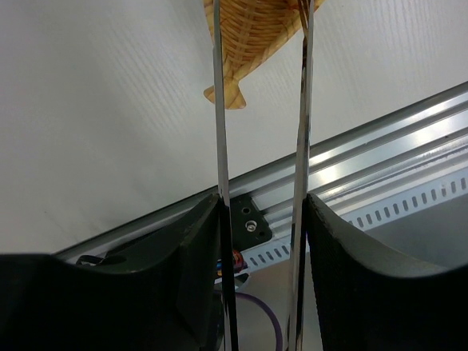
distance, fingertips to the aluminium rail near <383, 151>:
22 cm.
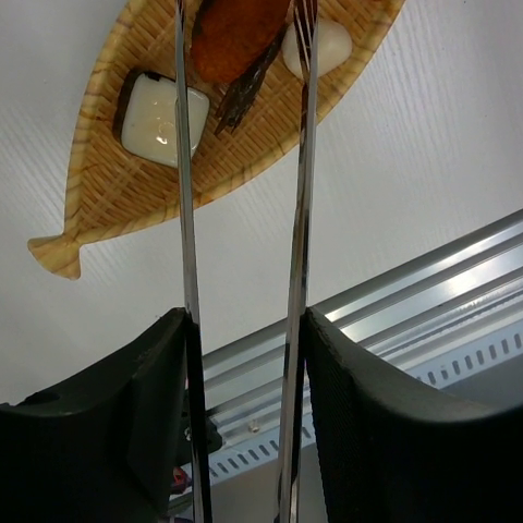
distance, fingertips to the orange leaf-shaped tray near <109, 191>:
13 cm.
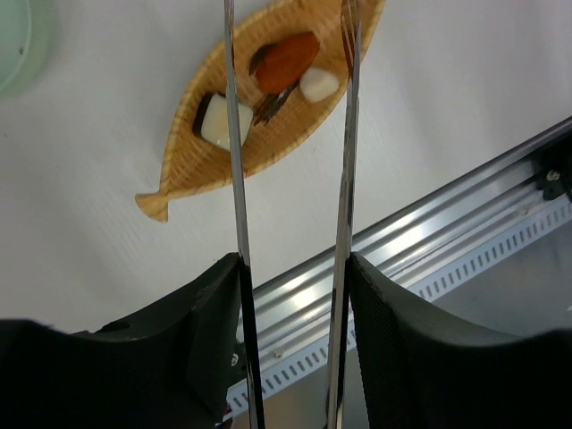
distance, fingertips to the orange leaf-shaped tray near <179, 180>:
18 cm.
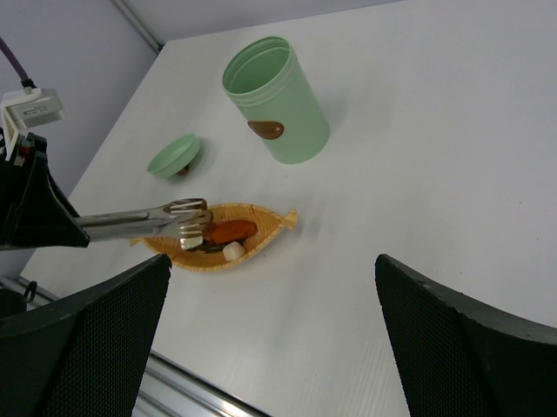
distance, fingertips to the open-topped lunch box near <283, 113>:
34 cm.
